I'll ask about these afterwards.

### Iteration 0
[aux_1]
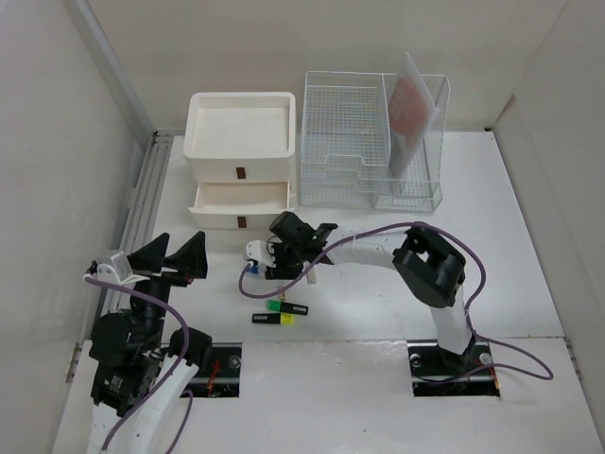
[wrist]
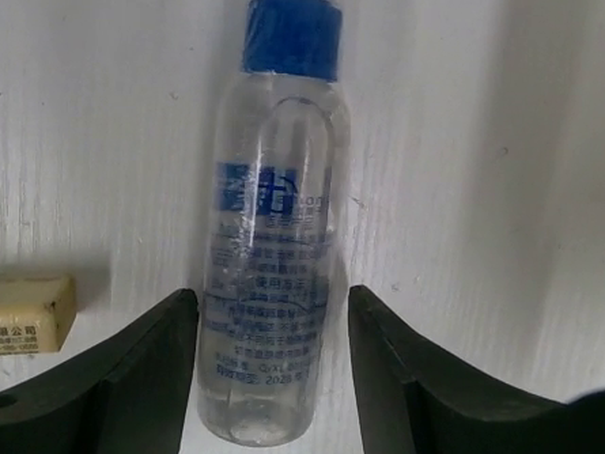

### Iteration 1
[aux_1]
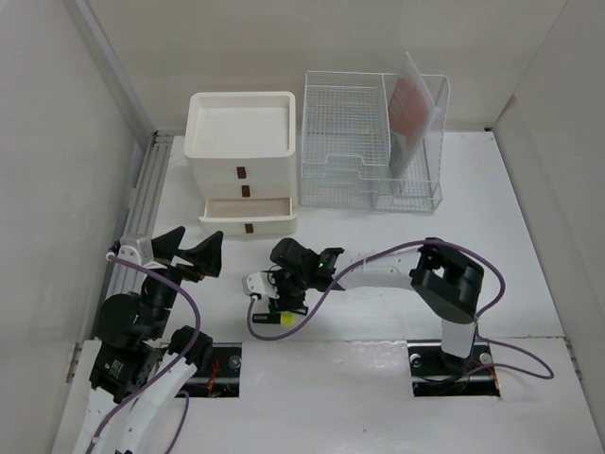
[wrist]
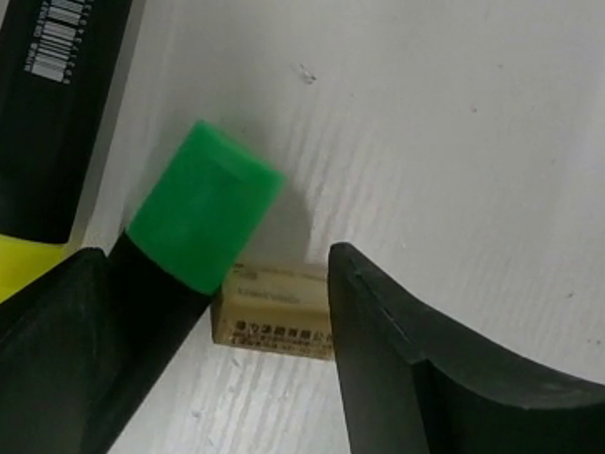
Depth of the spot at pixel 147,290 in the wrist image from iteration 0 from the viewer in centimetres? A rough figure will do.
15 centimeters
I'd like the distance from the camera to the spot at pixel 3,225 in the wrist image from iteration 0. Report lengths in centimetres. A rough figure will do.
14 centimeters
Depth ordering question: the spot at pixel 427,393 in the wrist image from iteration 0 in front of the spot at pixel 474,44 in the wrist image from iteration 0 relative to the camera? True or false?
true
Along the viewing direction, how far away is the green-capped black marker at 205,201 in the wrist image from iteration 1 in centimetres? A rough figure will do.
15 centimeters
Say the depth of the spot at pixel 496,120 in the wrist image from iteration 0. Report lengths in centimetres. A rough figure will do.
16 centimeters
